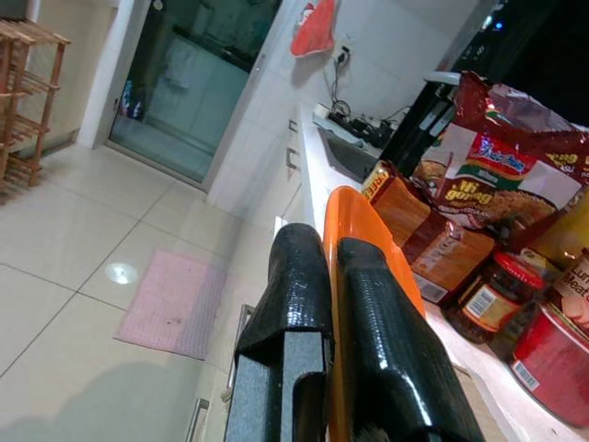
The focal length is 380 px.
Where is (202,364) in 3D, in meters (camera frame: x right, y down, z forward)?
(-0.297, 0.445, 1.153)

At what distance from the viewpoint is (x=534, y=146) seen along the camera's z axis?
0.427 m

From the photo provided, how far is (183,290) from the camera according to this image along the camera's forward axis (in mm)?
1381

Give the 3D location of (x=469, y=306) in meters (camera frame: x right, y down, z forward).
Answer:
(0.217, 0.107, 0.465)

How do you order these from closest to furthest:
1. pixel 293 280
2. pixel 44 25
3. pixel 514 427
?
pixel 293 280
pixel 514 427
pixel 44 25

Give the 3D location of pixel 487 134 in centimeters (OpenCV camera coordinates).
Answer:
(21.7, -9.9, 42.1)

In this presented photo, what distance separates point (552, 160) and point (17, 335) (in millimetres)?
1221

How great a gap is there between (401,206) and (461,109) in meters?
0.132

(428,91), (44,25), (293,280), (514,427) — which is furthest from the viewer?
(44,25)

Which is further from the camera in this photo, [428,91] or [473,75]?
[428,91]

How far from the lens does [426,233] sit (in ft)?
1.507

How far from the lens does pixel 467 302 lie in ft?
1.542

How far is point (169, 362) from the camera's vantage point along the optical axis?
1.109 meters

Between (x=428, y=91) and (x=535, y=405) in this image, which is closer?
(x=535, y=405)

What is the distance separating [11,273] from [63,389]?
42.4 cm

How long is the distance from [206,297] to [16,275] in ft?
1.958

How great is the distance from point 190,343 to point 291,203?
63.5cm

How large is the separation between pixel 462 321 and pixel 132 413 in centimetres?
86.6

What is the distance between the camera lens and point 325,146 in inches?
41.63

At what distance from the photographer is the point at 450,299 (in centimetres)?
50.0

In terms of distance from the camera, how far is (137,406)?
95.9cm

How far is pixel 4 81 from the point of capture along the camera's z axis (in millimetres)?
1074

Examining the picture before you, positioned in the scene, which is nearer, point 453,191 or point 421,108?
point 453,191
